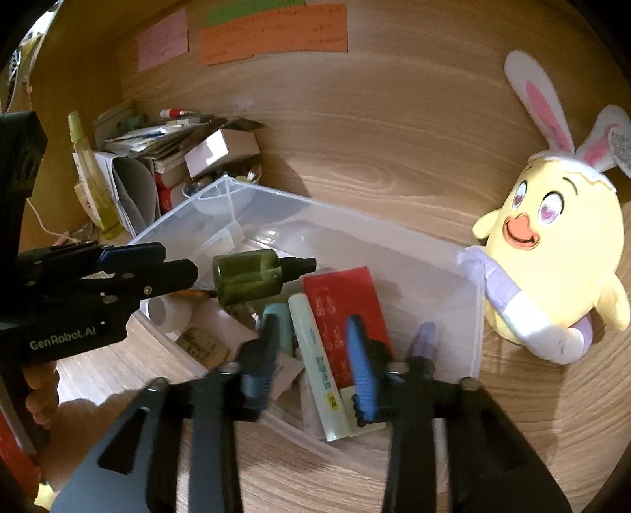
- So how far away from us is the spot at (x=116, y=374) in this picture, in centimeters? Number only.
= 15.1
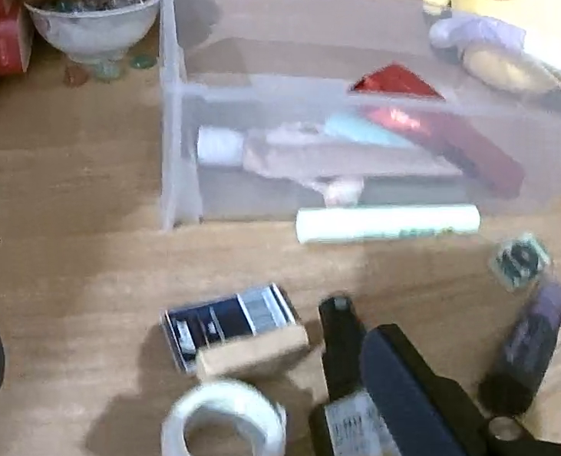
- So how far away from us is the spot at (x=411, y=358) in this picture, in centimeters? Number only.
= 9.7
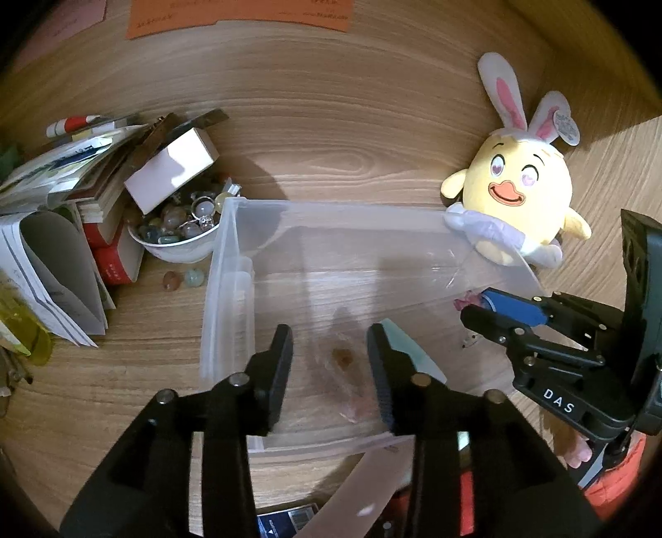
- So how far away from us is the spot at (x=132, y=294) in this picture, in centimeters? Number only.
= 18.1
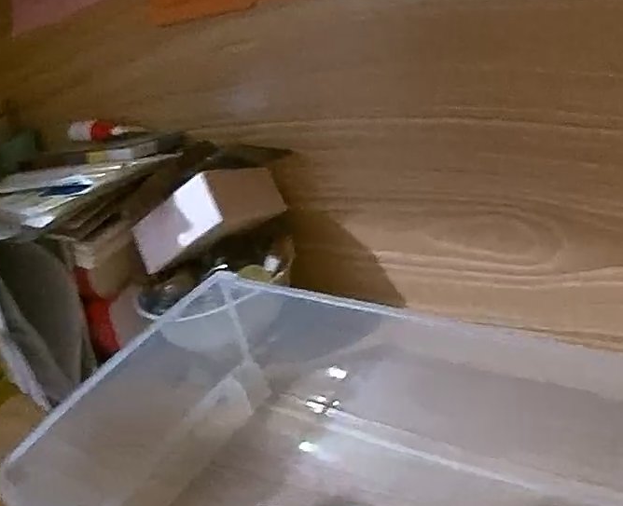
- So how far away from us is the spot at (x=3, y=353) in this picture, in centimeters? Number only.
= 38.1
